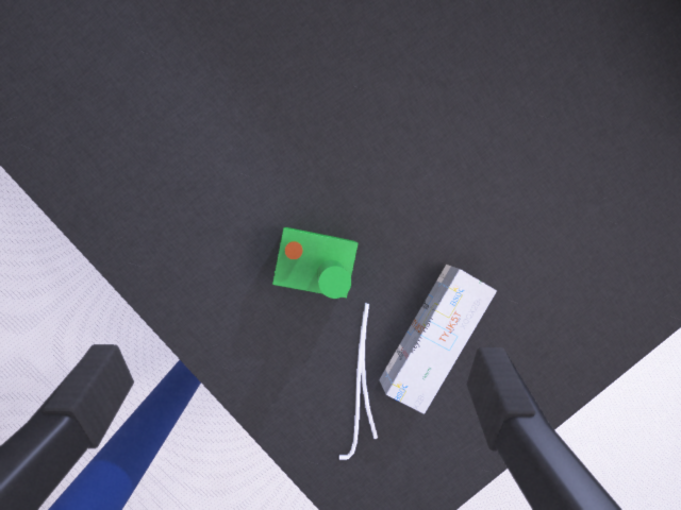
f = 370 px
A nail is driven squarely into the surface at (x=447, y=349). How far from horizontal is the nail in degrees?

90 degrees.

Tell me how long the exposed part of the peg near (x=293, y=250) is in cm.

1.4cm.

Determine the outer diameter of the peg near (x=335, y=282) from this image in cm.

3.5cm.

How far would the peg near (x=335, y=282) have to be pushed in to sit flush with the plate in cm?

5.9cm.

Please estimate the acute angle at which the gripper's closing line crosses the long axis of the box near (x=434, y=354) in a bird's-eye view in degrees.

61 degrees.

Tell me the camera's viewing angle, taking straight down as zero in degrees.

8 degrees.

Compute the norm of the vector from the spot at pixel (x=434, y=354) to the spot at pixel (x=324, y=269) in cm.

19.7cm.

